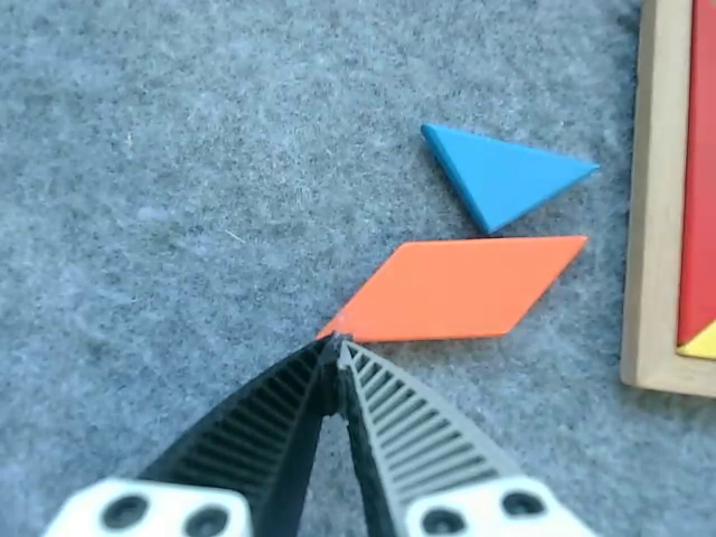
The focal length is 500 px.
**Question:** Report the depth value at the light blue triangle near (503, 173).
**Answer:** It's about 13.0 centimetres away.

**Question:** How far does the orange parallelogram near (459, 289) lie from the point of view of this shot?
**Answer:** Roughly 12.7 centimetres.

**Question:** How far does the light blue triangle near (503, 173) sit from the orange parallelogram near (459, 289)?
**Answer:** It comes to 3.2 centimetres.

